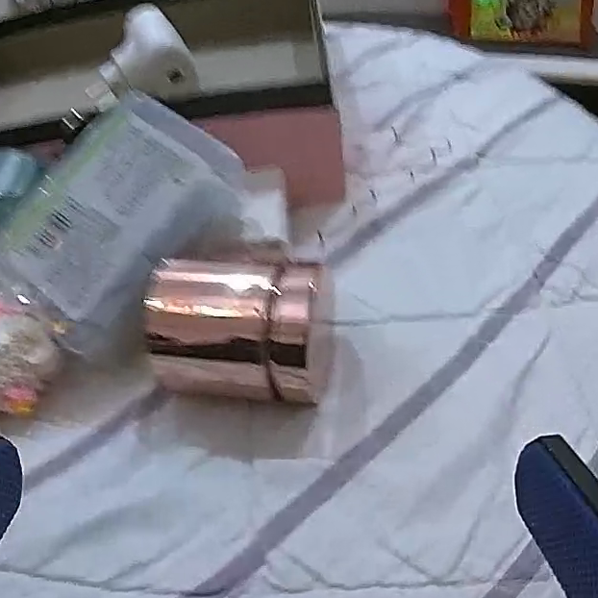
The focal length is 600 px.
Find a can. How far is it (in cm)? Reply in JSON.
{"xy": [236, 320], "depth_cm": 17.2}
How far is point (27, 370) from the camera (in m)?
0.19
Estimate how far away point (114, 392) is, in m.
0.20
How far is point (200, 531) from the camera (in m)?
0.16
